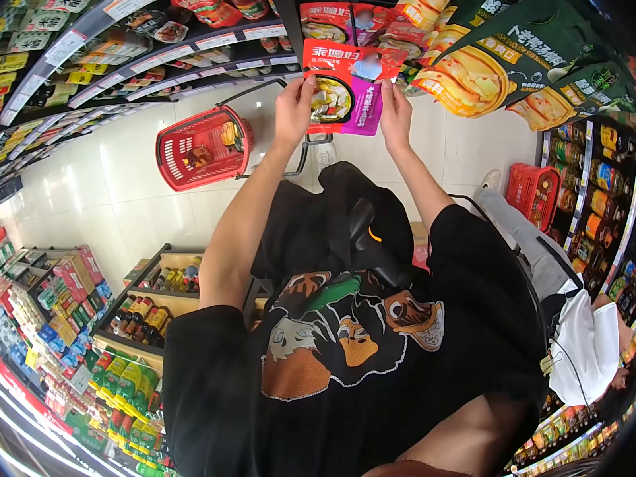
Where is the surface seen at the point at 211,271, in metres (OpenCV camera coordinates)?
(-0.149, 0.047, 0.317)

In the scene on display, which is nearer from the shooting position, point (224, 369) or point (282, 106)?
point (224, 369)

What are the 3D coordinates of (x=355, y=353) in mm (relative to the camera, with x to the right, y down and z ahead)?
(40, 120, 233)

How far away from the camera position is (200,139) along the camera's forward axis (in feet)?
3.660

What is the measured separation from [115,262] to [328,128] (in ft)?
6.648

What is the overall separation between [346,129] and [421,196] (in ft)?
0.723

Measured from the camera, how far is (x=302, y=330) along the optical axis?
0.905 ft

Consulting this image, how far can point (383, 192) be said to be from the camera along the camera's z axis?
21.04 inches

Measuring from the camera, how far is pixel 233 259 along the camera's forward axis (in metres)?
0.333

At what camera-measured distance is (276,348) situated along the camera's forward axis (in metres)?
0.245

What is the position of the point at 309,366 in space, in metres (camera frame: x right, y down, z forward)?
(-0.007, 0.130, 0.225)

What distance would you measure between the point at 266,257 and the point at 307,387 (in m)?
0.329

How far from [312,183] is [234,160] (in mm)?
428

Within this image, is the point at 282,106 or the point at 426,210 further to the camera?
the point at 426,210

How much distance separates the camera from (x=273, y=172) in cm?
37.1

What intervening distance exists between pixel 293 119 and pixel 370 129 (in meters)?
0.205

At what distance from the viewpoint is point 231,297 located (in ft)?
1.030

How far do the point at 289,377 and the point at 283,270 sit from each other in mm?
256

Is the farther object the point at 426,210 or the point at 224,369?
the point at 426,210

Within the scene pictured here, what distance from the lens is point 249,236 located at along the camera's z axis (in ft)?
1.157

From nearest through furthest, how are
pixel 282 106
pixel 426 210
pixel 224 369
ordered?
pixel 224 369 → pixel 282 106 → pixel 426 210

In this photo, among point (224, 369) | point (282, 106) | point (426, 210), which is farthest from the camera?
point (426, 210)

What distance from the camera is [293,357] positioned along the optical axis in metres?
0.233
